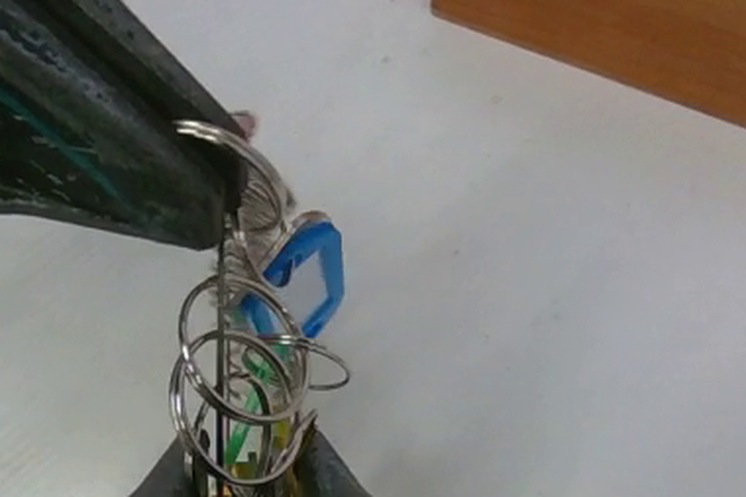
The range from the camera to the green tag located at (236, 441) is 12.2 centimeters.
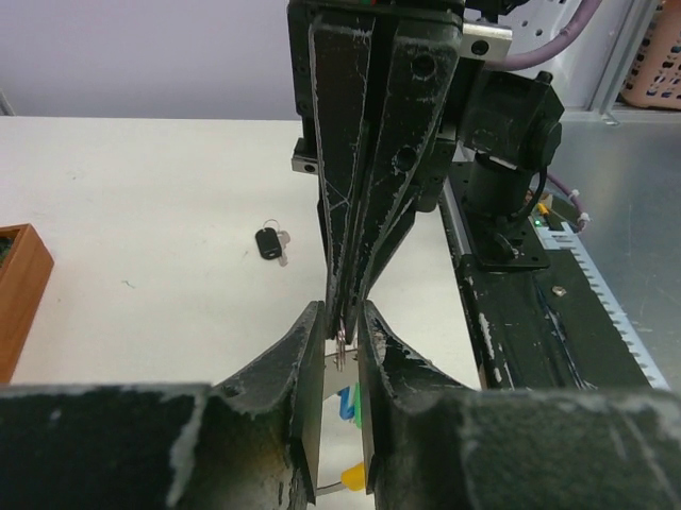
The range from the camera to the black key located at (271, 243) is 42.1 centimeters.
